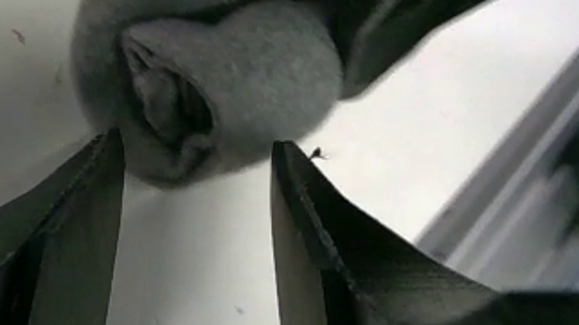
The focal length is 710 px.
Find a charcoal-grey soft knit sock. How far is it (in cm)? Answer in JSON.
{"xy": [209, 67], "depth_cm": 14.5}
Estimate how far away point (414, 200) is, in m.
0.24
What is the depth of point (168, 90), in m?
0.15
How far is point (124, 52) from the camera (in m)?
0.16
